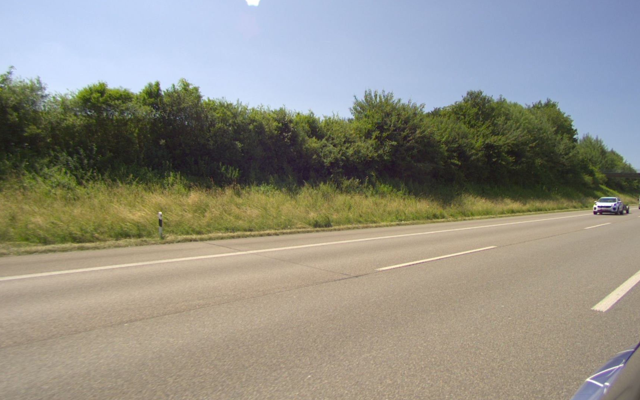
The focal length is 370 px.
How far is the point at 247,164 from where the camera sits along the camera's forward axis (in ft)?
74.6

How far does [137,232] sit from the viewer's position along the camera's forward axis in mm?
13493

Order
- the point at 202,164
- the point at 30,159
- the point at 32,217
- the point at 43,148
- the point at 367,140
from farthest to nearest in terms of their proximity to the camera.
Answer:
the point at 367,140, the point at 202,164, the point at 43,148, the point at 30,159, the point at 32,217

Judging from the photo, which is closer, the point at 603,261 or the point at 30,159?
the point at 603,261

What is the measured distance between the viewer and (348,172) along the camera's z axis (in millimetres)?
29724

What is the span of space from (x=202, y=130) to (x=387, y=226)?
12541 mm

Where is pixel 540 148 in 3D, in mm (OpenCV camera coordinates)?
(35830, -8116, 62654)

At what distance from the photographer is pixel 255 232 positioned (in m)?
14.9

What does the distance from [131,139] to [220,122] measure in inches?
198

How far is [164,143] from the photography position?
19.7 meters

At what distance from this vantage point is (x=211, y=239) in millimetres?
12925

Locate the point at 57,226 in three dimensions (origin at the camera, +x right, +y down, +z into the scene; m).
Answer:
(-9.02, 0.86, 12.29)

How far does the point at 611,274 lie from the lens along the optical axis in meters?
7.53

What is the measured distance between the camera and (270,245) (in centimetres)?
1143

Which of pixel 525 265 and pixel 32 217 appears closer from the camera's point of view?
pixel 525 265

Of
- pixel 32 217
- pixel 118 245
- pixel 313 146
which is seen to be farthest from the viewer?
pixel 313 146

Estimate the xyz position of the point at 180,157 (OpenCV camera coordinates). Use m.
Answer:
(-7.88, -2.27, 20.52)

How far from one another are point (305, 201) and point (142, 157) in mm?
9160

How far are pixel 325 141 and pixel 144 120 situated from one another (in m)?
13.2

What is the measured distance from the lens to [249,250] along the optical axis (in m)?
10.3

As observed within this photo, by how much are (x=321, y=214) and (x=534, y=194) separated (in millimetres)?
40854

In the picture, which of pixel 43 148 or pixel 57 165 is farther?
pixel 43 148

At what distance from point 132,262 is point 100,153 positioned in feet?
42.5
